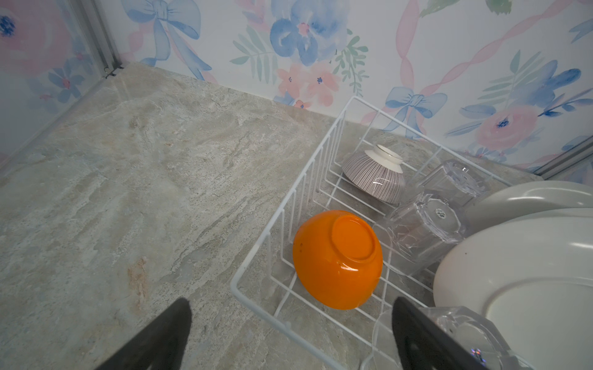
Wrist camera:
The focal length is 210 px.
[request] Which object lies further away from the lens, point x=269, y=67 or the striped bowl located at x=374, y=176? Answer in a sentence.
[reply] I'd go with point x=269, y=67.
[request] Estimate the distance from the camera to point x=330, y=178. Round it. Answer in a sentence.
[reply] It's roughly 0.39 metres from the lens.
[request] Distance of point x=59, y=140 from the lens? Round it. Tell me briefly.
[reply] 0.30 metres from the camera.
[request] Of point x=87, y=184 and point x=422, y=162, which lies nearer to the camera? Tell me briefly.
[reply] Should be point x=87, y=184.
